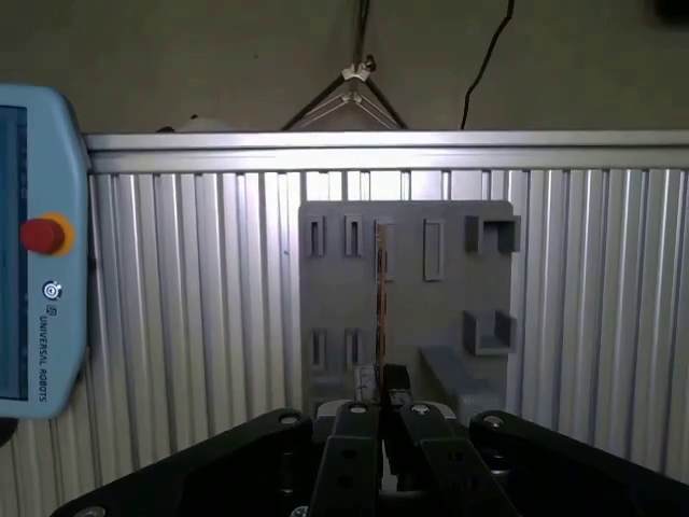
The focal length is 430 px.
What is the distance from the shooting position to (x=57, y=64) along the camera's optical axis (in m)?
1.12

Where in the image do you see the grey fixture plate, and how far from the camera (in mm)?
(415, 312), 417 mm

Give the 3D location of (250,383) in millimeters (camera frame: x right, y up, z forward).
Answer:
(-96, -122, 430)

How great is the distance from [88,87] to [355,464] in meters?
1.35

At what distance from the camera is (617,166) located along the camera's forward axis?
0.42m

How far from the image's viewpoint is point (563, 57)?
1.16 meters

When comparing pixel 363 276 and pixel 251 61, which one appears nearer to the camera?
pixel 363 276

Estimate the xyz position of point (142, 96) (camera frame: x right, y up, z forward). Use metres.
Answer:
(-0.543, 0.447, 1.132)

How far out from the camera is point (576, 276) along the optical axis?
426 millimetres

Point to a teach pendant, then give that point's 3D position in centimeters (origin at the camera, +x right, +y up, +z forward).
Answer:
(32, 248), at (-25.8, 1.2, 34.7)

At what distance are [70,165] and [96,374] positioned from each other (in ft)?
0.67

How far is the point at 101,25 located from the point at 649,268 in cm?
133.9

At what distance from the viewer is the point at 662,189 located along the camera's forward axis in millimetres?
420

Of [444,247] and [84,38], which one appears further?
[84,38]

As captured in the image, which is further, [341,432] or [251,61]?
[251,61]

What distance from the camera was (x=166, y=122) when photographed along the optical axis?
44.82 inches

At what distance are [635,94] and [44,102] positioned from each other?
1395mm

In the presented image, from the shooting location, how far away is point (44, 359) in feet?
1.24

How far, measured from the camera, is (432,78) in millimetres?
1159
